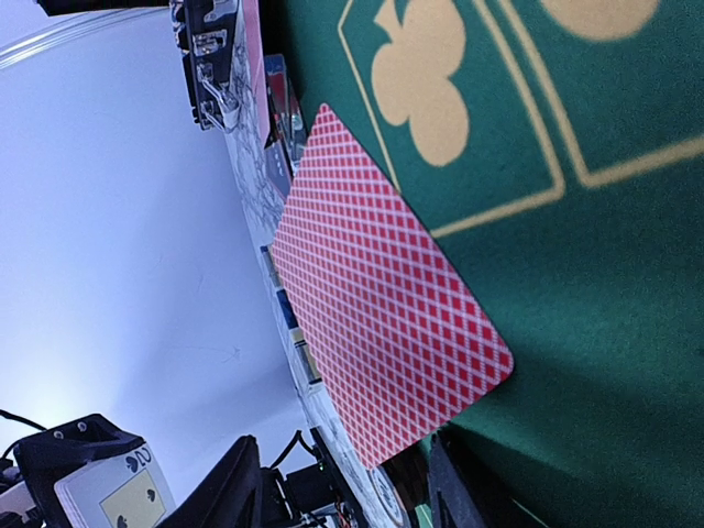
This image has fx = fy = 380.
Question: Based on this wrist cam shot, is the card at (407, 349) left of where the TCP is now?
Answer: No.

